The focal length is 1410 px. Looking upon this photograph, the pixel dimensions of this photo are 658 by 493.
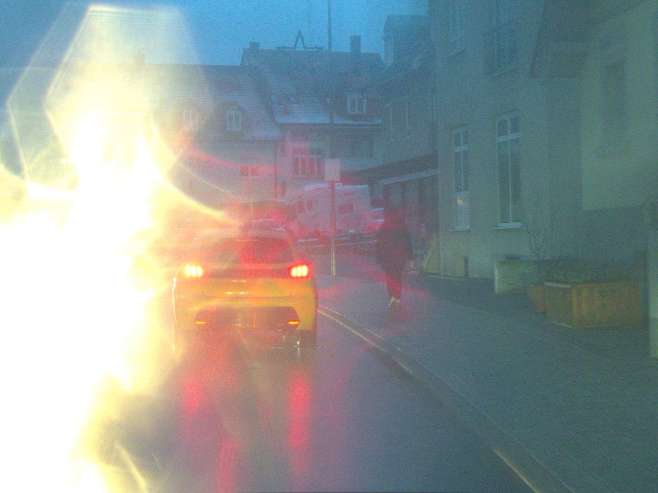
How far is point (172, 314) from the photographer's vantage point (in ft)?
52.0

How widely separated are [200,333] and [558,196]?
1370 centimetres

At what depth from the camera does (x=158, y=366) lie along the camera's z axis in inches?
625

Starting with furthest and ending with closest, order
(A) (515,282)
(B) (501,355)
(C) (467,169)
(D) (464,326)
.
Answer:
(C) (467,169), (A) (515,282), (D) (464,326), (B) (501,355)

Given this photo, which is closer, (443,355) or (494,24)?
(443,355)

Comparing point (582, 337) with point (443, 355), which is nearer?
point (443, 355)

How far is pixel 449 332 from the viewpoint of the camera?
18.2 m

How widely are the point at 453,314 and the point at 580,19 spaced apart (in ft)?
15.9

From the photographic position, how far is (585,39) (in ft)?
69.2

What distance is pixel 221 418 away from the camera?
15.8 m

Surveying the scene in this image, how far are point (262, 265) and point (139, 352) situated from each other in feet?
5.48

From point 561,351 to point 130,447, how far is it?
6.80 meters

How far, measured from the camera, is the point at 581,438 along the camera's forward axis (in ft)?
31.2

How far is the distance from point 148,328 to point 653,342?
5.57 metres

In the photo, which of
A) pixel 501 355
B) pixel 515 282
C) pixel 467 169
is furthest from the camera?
pixel 467 169

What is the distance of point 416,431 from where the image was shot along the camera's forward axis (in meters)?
10.2

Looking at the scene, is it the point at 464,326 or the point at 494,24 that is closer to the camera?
the point at 464,326

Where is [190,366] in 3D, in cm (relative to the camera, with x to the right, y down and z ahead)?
(-155, 134, 1580)

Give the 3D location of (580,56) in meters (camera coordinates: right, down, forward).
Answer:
(3.83, -2.87, 21.41)

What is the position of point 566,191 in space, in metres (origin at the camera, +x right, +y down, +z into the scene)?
(4.70, -1.09, 27.90)

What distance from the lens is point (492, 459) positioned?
9.24 metres

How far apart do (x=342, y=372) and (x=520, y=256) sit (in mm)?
15389

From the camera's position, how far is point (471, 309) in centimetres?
2194
